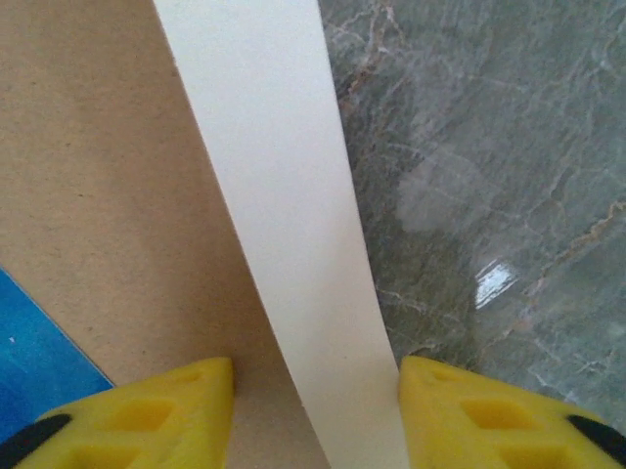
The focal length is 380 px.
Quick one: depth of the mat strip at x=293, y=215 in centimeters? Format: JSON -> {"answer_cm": 7.9}
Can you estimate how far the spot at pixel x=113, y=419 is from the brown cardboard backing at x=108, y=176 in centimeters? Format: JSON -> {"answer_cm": 4.7}
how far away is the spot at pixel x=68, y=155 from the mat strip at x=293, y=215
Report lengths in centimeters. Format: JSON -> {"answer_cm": 4.9}
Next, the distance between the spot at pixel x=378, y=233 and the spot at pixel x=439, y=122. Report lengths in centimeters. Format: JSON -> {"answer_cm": 2.6}
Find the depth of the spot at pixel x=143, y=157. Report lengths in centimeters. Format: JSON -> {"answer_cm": 7.8}
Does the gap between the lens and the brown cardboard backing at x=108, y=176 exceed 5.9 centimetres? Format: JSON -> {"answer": true}
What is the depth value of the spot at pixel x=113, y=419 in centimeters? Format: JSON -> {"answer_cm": 6.7}
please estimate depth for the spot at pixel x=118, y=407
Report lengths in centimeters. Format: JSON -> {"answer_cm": 6.9}
